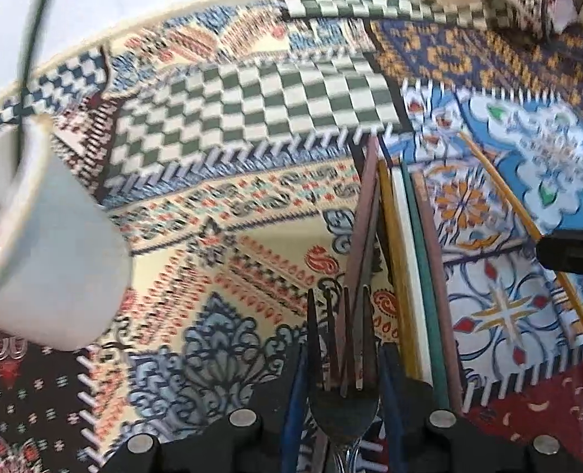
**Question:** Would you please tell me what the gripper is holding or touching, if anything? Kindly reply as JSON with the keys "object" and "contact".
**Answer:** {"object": "metal fork", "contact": true}

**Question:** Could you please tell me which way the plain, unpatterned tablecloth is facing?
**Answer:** The cloth is actually patterned.

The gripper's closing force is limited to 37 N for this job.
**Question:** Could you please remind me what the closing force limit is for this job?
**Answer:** The closing force limit is 37 N.

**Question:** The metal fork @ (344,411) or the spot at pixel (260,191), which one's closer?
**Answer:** the metal fork @ (344,411)

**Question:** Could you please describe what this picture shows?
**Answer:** A dark gripper is at a metal fork above a colourful patterned cloth, with several thin coloured sticks lying on it and a white rounded object at the left.

